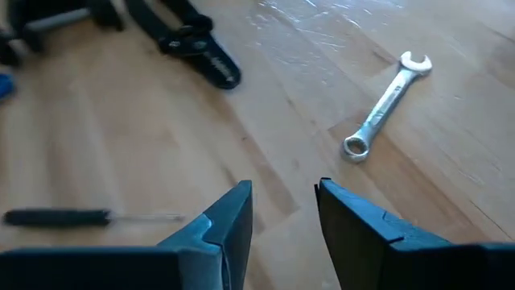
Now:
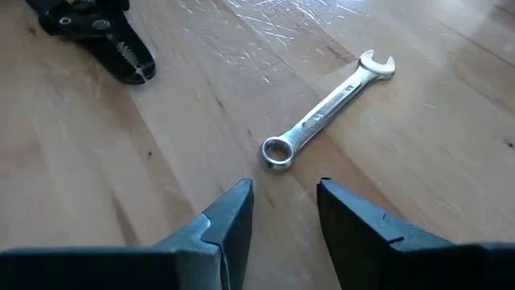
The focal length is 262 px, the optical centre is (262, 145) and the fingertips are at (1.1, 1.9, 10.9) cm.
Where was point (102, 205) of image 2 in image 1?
[216, 172]
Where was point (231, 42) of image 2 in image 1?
[294, 52]
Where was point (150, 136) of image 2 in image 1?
[242, 126]
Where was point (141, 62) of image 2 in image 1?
[232, 72]
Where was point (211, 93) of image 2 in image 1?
[283, 94]
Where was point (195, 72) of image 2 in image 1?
[270, 78]
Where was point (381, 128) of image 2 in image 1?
[420, 118]
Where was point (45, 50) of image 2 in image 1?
[161, 64]
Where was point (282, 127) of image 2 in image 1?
[338, 119]
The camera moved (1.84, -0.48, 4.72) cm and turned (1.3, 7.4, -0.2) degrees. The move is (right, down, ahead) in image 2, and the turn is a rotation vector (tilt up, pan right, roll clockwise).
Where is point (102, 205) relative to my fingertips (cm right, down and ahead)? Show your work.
In image 1: (216, 172)
Lens distortion: small
Corrected for the turn = (216, 172) rotated by (-1.3, -7.4, 0.2) degrees = (180, 179)
Disparity in x = 180 - 102 = 78 px
Pixels from centre = 180 - 262 = -82 px
Depth = (focal length × move right - pixels from centre × move ahead) / disparity = (262 × 1.84 - (-82) × 4.72) / 78 = (482.08 - (-387.04)) / 78 = 869.12 / 78 = 11.1 cm
Right of the camera = (x - centre x) × depth / focal length = (102 - 262) × 11.1 / 262 = -6.8 cm
Down from the camera = (y - centre y) × depth / focal length = (205 - 145) × 11.1 / 262 = 2.5 cm
Offset = (right, down, depth) - fingertips = (-6.8, 2.5, 11.1) - (1.1, 1.9, 10.9) = (-7.9, 0.6, 0.2) cm
Between the fingers? no
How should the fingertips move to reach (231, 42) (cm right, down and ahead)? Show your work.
In image 1: (294, 52)
Lens distortion: small
Corrected for the turn = (294, 52) rotated by (-1.3, -7.4, 0.2) degrees = (260, 59)
Disparity in x = 260 - 231 = 29 px
Pixels from centre = 260 - 262 = -2 px
Depth = (focal length × move right - pixels from centre × move ahead) / disparity = (262 × 1.84 - (-2) × 4.72) / 29 = (482.08 - (-9.44)) / 29 = 491.52 / 29 = 16.9 cm
Right of the camera = (x - centre x) × depth / focal length = (231 - 262) × 16.9 / 262 = -2.0 cm
Down from the camera = (y - centre y) × depth / focal length = (42 - 145) × 16.9 / 262 = -6.6 cm
Offset = (right, down, depth) - fingertips = (-2.0, -6.6, 16.9) - (1.1, 1.9, 10.9) = (-3.1, -8.5, 6.0) cm
Between the fingers? no
